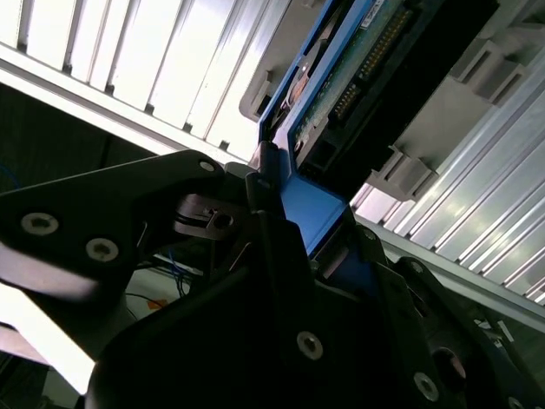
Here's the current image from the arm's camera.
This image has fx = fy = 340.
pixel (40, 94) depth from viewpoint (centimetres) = 32
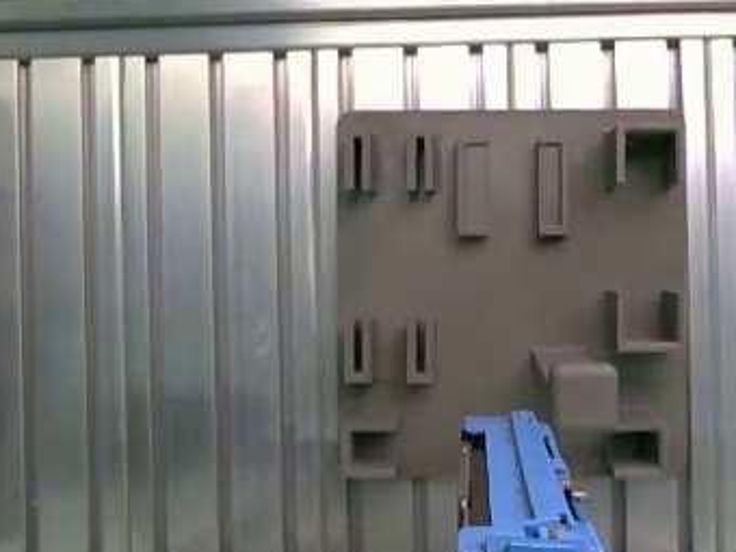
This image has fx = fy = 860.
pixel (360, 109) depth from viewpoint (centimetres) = 52
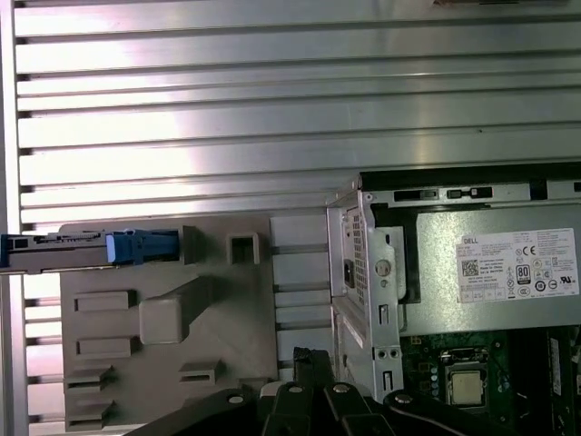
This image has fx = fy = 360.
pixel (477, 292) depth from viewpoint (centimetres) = 22
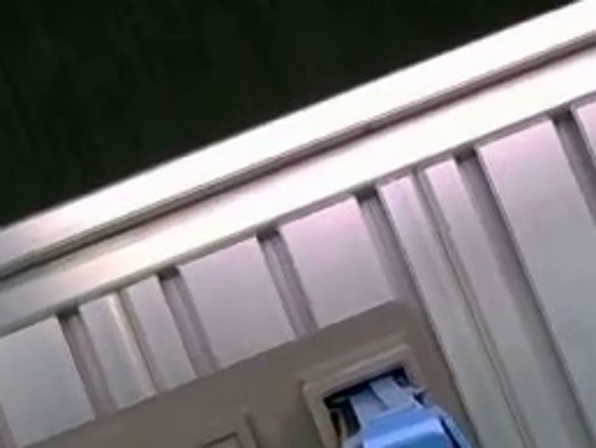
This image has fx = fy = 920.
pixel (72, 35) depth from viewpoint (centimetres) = 117
